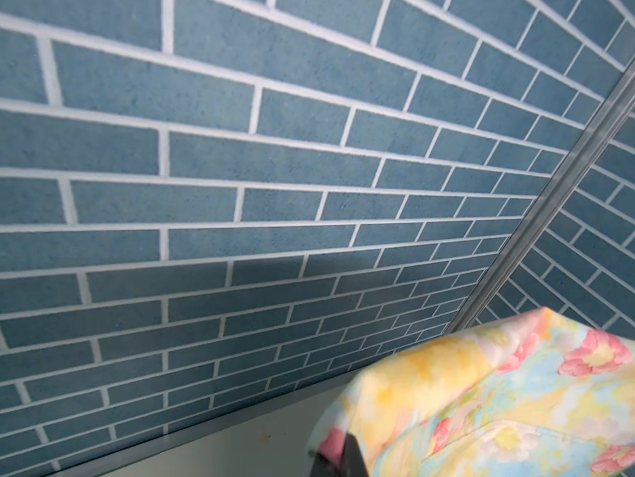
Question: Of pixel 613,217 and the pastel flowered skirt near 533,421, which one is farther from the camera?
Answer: Pixel 613,217 is deeper.

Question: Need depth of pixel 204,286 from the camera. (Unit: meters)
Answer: The depth is 0.349 meters.

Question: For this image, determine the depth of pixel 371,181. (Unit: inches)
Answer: Roughly 14.8 inches.

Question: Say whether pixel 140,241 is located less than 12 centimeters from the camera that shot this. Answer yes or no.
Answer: no

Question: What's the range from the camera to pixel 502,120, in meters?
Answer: That's 0.424 meters.

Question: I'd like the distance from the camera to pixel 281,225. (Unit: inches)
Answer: About 13.7 inches from the camera.

